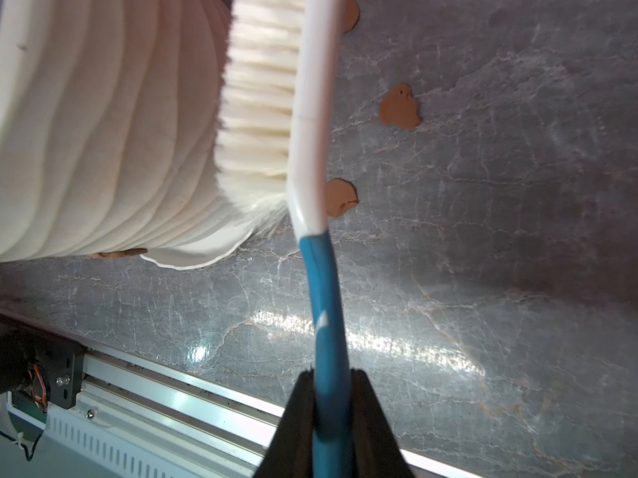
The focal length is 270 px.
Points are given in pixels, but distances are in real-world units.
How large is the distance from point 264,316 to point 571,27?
304mm

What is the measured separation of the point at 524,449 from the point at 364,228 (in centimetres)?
18.1

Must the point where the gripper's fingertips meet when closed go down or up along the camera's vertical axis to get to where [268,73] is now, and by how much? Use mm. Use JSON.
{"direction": "up", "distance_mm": 93}

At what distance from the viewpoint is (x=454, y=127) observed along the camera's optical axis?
0.19 m

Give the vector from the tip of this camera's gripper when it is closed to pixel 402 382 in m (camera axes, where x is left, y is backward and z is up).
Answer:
(-0.056, -0.113, -0.055)

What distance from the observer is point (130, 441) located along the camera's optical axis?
0.992ft

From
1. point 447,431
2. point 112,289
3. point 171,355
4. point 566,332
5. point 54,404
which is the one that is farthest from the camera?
point 54,404

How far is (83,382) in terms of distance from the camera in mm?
332

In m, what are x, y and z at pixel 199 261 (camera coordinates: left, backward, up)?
(0.115, -0.265, -0.020)

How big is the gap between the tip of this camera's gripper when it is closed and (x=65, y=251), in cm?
13.9

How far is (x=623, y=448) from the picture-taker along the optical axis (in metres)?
0.16

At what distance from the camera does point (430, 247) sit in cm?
20.0

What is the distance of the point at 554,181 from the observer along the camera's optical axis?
6.82 inches

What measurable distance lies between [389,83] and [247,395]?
0.28 meters

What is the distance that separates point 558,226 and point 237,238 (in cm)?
24.7

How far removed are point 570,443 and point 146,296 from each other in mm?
379

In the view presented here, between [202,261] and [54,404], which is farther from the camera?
[54,404]

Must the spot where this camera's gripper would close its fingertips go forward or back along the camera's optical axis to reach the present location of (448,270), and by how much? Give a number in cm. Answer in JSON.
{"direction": "forward", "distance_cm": 10.1}

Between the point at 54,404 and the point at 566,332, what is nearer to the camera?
the point at 566,332

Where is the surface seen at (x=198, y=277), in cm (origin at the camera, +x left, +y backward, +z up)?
(11.9, -27.4, -3.6)

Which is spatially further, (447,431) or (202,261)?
(202,261)

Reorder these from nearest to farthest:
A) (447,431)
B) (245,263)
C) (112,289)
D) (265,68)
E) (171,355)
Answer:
(265,68)
(447,431)
(245,263)
(171,355)
(112,289)

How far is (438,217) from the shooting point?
198 millimetres

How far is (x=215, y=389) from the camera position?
0.27m

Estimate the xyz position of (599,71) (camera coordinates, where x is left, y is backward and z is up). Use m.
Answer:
(-0.182, -0.164, 0.101)

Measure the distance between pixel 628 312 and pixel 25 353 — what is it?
58.3 cm

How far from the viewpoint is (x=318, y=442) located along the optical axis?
0.217 feet
